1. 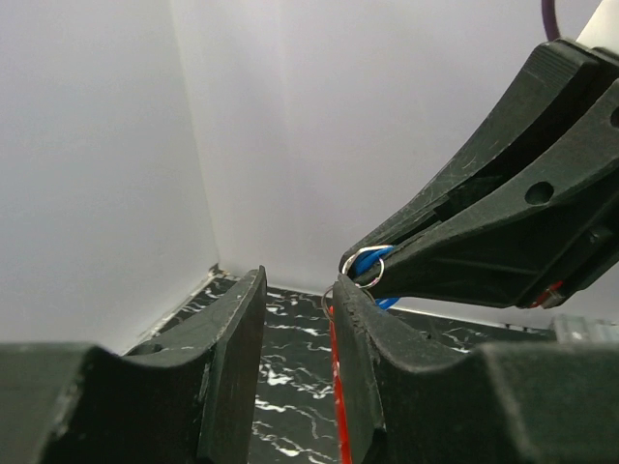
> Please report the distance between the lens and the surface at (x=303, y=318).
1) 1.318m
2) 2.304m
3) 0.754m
3
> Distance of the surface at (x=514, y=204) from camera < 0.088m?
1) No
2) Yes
1
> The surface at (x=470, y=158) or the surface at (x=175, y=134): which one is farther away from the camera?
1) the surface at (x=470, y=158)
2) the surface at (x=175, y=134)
2
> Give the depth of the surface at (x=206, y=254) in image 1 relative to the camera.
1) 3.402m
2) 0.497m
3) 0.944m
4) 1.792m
3
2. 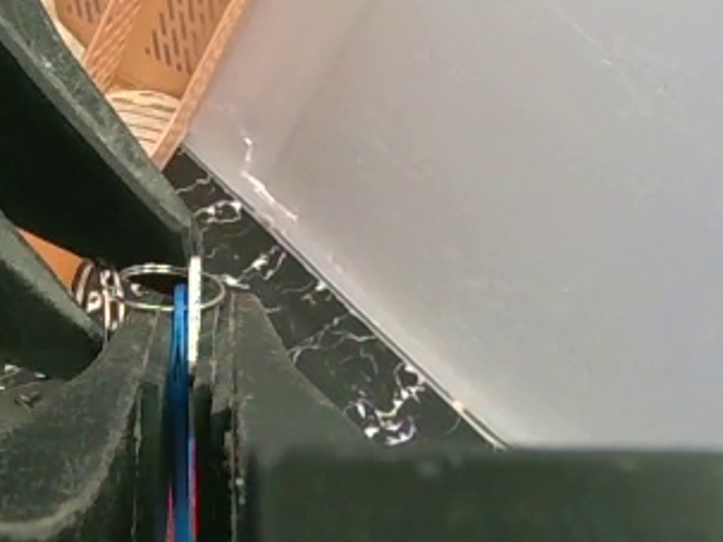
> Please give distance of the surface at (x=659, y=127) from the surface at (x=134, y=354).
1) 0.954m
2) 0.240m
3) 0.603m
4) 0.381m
3
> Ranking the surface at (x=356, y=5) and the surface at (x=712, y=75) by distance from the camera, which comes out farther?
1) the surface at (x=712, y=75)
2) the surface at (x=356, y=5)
2
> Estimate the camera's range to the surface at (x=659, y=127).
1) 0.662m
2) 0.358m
1
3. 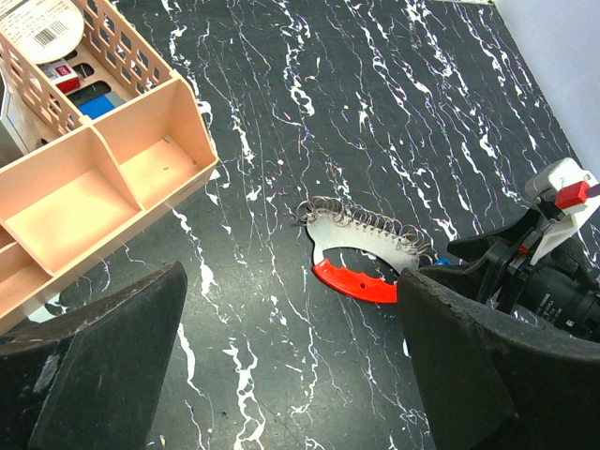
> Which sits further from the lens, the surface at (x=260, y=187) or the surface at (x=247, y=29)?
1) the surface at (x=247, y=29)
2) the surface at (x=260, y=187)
1
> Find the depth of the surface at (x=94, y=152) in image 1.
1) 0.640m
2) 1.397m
1
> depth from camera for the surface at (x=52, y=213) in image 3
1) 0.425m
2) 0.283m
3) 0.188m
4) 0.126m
2
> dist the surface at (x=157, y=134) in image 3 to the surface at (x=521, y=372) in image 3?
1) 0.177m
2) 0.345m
2
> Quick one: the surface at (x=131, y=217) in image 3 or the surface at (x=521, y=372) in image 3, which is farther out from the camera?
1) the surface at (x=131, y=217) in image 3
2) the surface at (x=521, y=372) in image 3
1
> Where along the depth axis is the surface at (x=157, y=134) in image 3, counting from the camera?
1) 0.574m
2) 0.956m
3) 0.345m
3
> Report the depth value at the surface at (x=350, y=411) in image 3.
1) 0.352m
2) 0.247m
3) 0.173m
1
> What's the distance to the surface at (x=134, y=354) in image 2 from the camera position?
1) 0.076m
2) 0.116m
2
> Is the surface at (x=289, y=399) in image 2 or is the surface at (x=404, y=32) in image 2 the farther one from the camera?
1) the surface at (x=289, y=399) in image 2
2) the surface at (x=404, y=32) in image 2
2
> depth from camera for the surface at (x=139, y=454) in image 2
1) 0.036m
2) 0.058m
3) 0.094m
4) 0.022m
3
